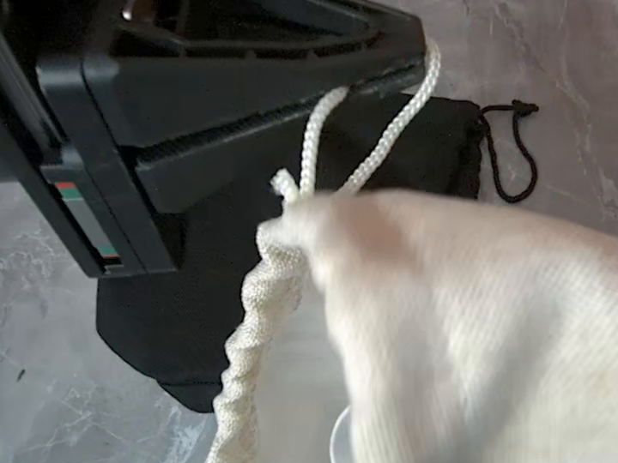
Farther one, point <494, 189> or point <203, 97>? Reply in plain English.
Point <494, 189> lies farther out.
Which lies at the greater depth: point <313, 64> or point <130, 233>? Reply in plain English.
My answer is point <130, 233>.
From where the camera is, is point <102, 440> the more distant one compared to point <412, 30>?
Yes.
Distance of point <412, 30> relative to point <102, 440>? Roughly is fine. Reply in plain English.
approx 289 millimeters
